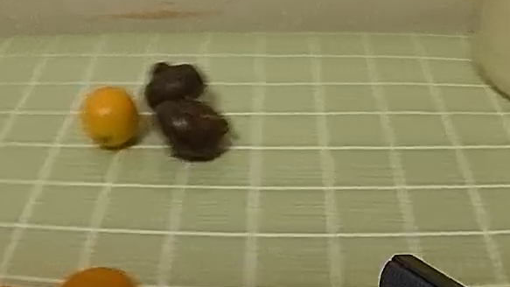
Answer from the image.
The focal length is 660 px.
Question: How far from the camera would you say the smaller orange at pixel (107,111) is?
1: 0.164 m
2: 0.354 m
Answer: 2

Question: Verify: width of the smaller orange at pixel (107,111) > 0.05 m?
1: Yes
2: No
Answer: 2

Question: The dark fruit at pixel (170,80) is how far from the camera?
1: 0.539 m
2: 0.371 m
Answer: 2

